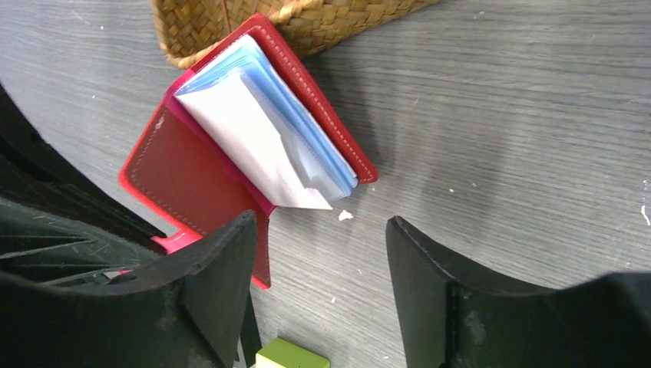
Which is at a greater distance from the camera, the surface at [165, 225] or the surface at [58, 185]?
(A) the surface at [58, 185]
(B) the surface at [165, 225]
(B)
So is the surface at [448, 115] further from the camera than 0.12 meters, would you say?
(A) Yes
(B) No
(A)
Estimate depth: the surface at [396, 184].
(A) 0.192 meters
(B) 0.352 meters
(A)
